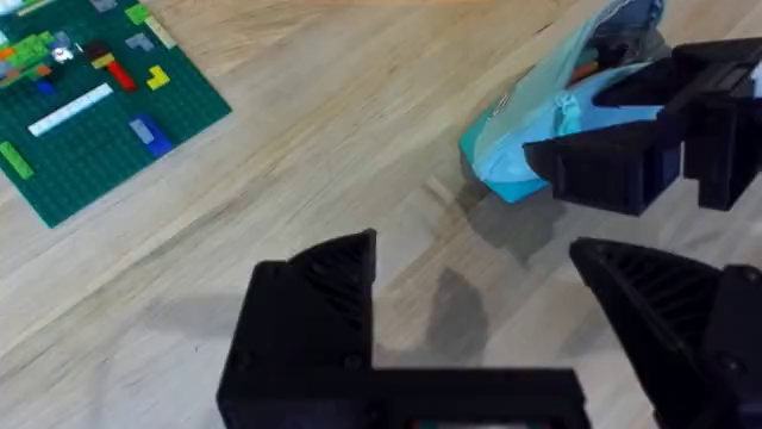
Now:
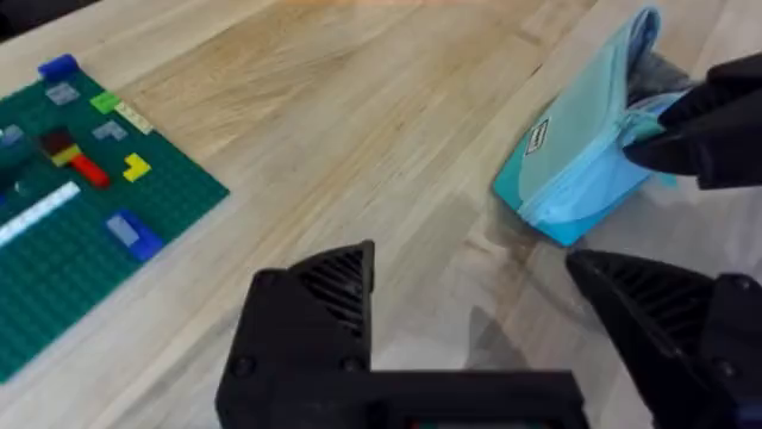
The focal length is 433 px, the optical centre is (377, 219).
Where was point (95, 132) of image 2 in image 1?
[128, 42]
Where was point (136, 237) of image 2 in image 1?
[152, 138]
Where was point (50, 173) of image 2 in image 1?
[90, 73]
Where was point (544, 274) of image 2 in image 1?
[483, 223]
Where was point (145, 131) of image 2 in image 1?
[168, 46]
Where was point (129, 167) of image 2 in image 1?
[152, 77]
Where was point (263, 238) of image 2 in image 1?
[253, 154]
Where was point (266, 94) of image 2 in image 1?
[276, 22]
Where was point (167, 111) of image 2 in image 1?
[188, 28]
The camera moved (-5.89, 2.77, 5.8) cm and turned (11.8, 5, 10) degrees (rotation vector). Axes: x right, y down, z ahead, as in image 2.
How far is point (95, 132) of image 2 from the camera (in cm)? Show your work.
Same point in image 1: (128, 42)
Lens distortion: small
Corrected for the turn = (128, 42) rotated by (-11.8, -5, -10) degrees = (70, 180)
Parallax in y = 180 − 132 = 48 px
Pixels from centre = 180 − 219 = -39 px
Depth = (focal length × move down − pixels from centre × move ahead) / parallax = (433 × 2.77 − (-39) × 5.8) / 48 = (1199.41 − (-226.2)) / 48 = 1425.61 / 48 = 29.7 cm
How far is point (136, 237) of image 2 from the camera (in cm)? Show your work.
Same point in image 1: (152, 138)
Lens distortion: small
Corrected for the turn = (152, 138) rotated by (-11.8, -5, -10) degrees = (100, 271)
Parallax in x = 100 − 136 = -36 px
Pixels from centre = 100 − 377 = -277 px
Depth = (focal length × move right − pixels from centre × move ahead) / parallax = (433 × (-5.89) − (-277) × 5.8) / (-36) = (-2550.37 − (-1606.6)) / (-36) = -943.77 / (-36) = 26.2 cm
